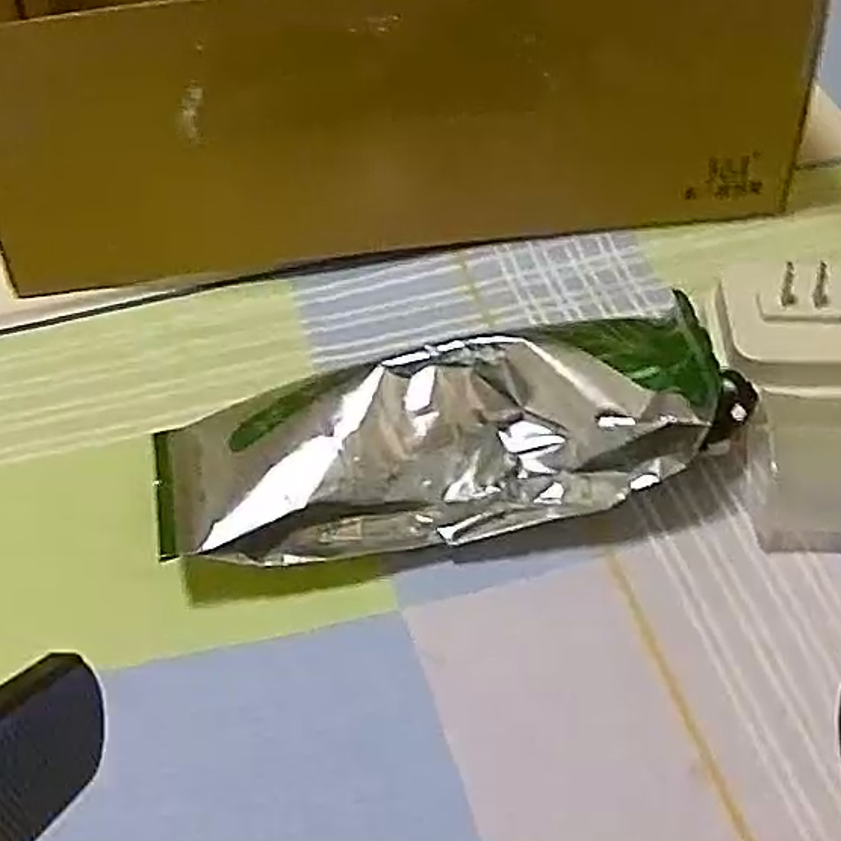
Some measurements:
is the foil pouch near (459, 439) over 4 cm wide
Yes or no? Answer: yes
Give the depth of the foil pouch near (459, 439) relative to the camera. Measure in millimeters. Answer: That's 355 mm.
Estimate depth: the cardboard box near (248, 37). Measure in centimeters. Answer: Roughly 37.5 cm from the viewpoint.
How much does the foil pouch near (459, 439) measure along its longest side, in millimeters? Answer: About 190 mm, I think.
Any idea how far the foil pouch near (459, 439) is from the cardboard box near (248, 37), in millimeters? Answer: I'd say 158 mm.
